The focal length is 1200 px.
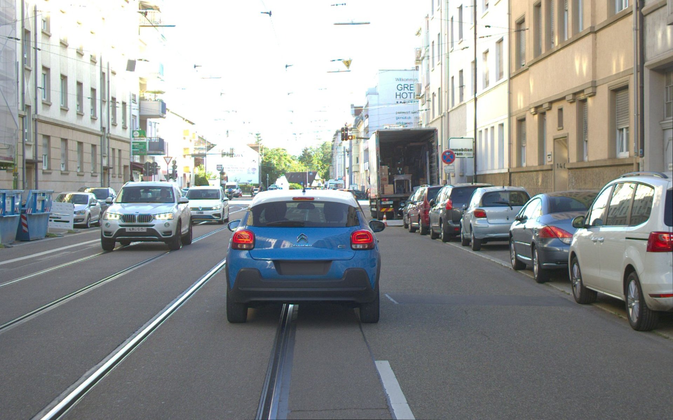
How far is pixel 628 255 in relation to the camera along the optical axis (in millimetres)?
13637

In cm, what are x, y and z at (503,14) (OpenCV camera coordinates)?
(696, -784, 4941)

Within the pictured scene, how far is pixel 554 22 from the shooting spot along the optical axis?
3780 cm

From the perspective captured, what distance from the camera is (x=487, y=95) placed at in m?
53.6

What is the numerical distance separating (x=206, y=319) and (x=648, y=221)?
5.15 m

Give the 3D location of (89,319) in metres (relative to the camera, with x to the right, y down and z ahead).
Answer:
(-2.81, 1.30, 13.82)

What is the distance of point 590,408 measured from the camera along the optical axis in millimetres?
8752

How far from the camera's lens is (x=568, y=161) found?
36.7 meters

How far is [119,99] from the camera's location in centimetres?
7385

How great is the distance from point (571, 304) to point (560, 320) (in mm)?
1927

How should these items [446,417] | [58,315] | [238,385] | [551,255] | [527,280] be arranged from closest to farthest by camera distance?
[446,417] < [238,385] < [58,315] < [551,255] < [527,280]

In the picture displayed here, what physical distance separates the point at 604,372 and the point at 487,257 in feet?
53.8

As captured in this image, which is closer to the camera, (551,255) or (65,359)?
(65,359)

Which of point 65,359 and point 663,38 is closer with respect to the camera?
point 65,359

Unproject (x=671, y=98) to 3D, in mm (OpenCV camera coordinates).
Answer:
(7386, -2333, 26349)

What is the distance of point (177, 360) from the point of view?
10688 millimetres

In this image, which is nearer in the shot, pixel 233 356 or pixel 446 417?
pixel 446 417

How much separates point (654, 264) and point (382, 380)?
4315mm

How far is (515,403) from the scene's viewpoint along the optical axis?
8764 millimetres

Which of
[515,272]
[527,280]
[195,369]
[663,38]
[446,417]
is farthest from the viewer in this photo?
[663,38]

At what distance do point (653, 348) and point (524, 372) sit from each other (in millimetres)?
2409

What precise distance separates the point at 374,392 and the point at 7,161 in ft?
109

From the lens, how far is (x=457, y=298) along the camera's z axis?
1671 centimetres
